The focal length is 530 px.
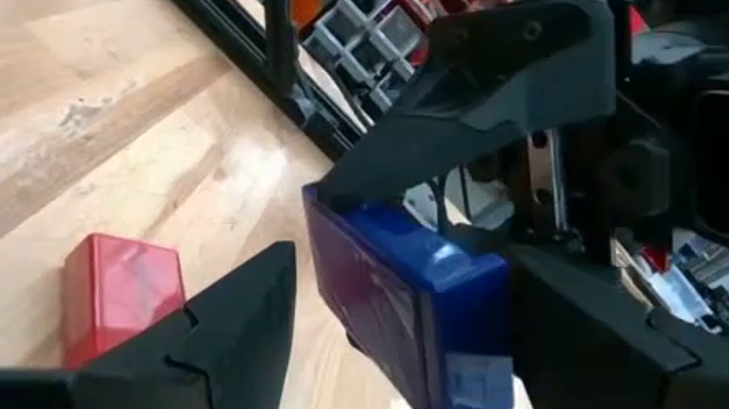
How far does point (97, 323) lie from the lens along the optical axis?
19.7cm

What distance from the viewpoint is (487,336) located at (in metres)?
0.097

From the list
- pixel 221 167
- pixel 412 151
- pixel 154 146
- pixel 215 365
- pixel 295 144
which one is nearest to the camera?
pixel 215 365

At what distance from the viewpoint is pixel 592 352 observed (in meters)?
0.074

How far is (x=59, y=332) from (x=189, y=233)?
0.331 ft

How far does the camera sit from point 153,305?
220 millimetres

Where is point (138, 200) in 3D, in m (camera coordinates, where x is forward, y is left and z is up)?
(0.286, 0.124, 0.002)

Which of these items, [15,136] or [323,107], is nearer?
[15,136]

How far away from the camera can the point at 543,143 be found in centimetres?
16.1

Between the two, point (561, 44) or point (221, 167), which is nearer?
point (561, 44)

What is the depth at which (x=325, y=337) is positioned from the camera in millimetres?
343

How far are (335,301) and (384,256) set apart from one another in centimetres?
3.6

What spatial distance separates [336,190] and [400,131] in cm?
2.2

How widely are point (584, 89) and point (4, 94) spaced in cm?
26.9

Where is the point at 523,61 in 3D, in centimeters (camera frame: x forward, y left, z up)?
(13.7, -4.1, 3.7)

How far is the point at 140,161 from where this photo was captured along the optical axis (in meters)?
0.304

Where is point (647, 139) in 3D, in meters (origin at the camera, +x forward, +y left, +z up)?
(0.152, -0.080, 0.019)

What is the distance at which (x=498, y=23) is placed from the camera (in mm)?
144

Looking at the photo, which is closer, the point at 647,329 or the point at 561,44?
the point at 647,329

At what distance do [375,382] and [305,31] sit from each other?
192.6 centimetres

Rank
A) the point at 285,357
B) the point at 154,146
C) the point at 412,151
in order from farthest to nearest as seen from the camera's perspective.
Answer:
the point at 154,146, the point at 412,151, the point at 285,357

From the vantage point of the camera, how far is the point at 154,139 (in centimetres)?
32.6

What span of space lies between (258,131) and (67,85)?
161 mm
